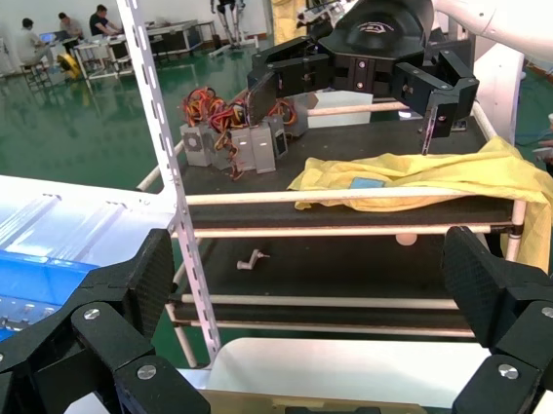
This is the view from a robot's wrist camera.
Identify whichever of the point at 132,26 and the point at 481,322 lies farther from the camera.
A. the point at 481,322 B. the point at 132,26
B
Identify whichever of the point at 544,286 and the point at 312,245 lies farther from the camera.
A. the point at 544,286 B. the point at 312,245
B
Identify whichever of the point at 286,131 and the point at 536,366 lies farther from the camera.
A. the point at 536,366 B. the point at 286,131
B
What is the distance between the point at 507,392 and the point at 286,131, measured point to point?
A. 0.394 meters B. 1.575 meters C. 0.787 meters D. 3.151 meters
B
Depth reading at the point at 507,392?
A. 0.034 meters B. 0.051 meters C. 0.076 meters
C
